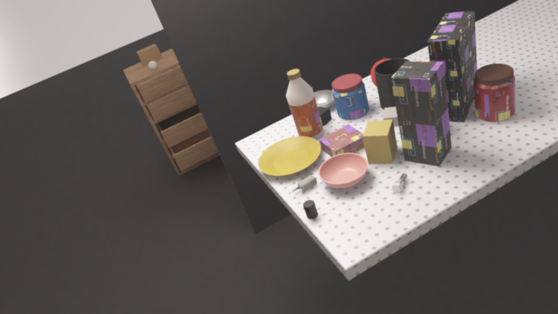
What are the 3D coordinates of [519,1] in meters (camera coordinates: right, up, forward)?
(0.771, 0.498, 1.408)

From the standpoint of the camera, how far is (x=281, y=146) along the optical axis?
109.0cm

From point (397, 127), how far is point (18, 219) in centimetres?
230.0

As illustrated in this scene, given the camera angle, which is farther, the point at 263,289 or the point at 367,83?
the point at 263,289

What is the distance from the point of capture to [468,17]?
940 millimetres

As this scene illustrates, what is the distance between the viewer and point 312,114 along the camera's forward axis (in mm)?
1053

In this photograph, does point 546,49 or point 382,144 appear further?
point 546,49

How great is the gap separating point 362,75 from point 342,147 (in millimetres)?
798

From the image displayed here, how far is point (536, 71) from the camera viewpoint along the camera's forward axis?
1055 mm

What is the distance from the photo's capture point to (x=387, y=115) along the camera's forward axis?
1.04 m

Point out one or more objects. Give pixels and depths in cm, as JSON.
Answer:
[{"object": "block", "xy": [380, 141], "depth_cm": 90.6}, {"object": "plug", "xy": [305, 184], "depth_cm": 93.0}, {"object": "plate", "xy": [289, 156], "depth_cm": 106.2}, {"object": "box", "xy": [457, 60], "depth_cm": 89.6}]

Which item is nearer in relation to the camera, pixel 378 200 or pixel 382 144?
pixel 378 200

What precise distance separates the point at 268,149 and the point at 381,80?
1.053ft

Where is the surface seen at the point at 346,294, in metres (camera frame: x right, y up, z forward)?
(0.221, -0.451, 1.436)

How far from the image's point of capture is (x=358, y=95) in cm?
107.7

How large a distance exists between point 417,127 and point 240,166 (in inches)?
35.08

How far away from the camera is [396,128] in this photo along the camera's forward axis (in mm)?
1034

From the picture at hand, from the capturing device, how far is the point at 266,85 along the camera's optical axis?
1548mm
